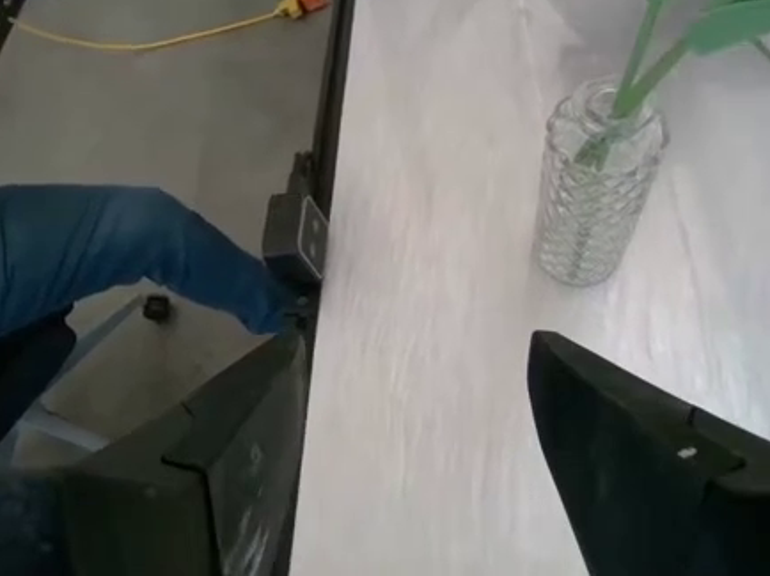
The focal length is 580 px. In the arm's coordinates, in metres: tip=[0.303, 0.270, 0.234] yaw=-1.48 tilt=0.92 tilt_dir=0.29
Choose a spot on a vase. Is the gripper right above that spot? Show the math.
Vase: at (604, 149)
Going straight down, the gripper lands at: (496, 515)
Gap right in the image ≈ 0.072 m
Gap up in the image ≈ 0.140 m
Image right, in the arm's axes = (cos(yaw), sin(yaw)) = (cos(-1.48), sin(-1.48)) = (0.091, -0.996)
Image up, in the arm's axes = (-sin(yaw), cos(yaw)) = (0.996, 0.091)
Move = gap right × image right + gap up × image up = 0.072 × (0.091, -0.996) + 0.140 × (0.996, 0.091) = (0.146, -0.059) m
Target = tip + move = (0.303, 0.270) + (0.146, -0.059) = (0.449, 0.211) m
Distance to move = √(0.146² + (-0.059)²) = 0.157 m
Lined up (within 0.02 m)? 0.157 ≥ 0.02, so no
